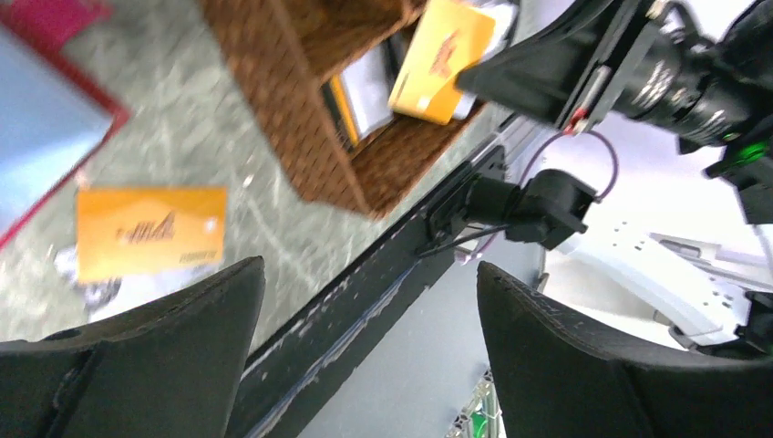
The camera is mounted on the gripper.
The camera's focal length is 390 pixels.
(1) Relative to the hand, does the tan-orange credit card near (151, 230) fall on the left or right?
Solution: left
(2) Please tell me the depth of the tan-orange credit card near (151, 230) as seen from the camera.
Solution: ~24.2 centimetres
